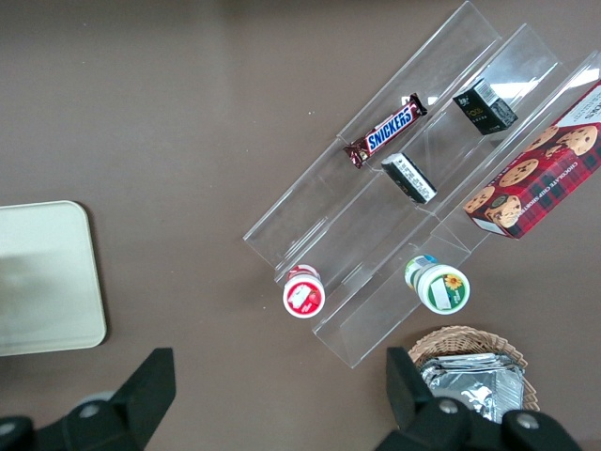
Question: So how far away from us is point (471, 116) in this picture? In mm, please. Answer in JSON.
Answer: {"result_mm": 500}

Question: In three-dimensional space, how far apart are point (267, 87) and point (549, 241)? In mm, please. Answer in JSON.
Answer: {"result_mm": 515}

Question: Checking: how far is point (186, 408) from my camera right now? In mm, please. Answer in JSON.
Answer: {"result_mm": 643}

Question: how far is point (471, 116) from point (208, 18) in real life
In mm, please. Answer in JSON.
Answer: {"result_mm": 413}

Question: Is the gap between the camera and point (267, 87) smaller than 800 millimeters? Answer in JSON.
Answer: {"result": true}

